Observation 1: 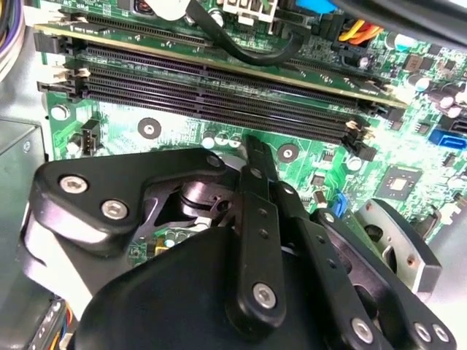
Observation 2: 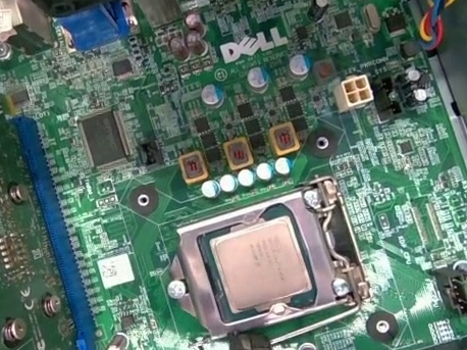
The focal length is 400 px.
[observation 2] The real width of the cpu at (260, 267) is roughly 3.2 cm.
